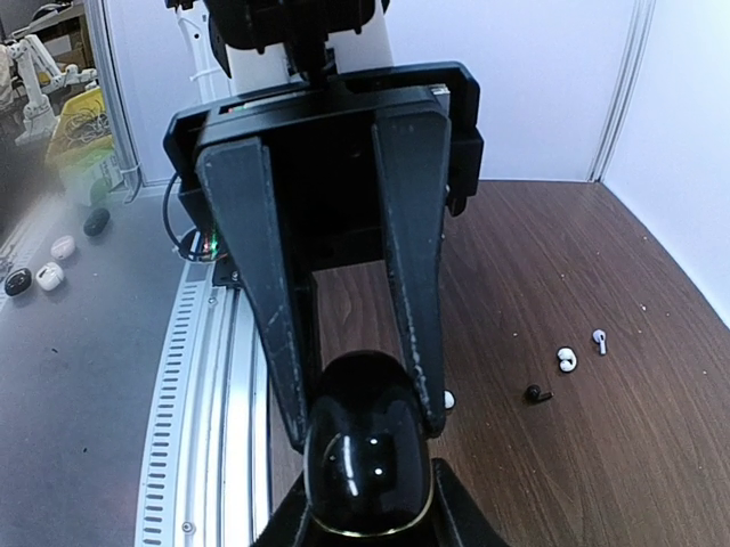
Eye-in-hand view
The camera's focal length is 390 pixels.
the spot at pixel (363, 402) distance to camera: 0.072 metres
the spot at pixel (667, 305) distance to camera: 0.485 metres
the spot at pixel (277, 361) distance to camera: 0.078 metres
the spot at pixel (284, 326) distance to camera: 0.080 metres
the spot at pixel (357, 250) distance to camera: 0.139 metres
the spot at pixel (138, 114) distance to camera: 0.576 metres
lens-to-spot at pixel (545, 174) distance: 0.795 metres
